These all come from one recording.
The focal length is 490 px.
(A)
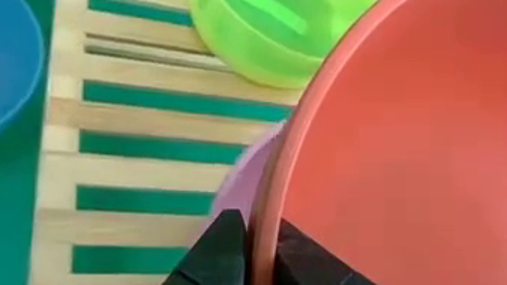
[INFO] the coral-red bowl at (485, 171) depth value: 15.0 cm
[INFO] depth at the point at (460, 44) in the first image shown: 13.1 cm
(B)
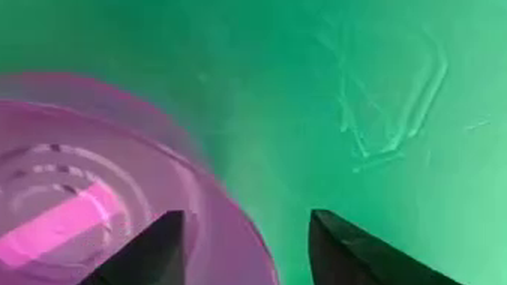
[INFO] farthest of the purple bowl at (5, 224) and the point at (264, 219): The point at (264, 219)
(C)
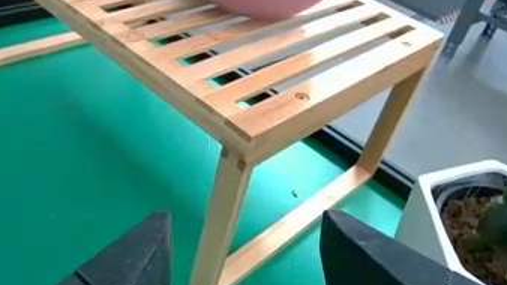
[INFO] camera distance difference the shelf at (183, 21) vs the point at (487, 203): 6.3 cm
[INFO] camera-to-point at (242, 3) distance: 36.8 cm
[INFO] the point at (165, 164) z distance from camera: 50.4 cm
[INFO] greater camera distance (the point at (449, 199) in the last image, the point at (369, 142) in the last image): The point at (369, 142) in the last image
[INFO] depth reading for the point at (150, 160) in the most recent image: 50.4 cm
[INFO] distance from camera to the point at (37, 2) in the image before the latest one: 12.0 cm
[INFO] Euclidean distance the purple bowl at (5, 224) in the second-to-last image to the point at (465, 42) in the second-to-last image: 13.7 cm
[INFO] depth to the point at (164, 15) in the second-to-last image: 12.6 cm
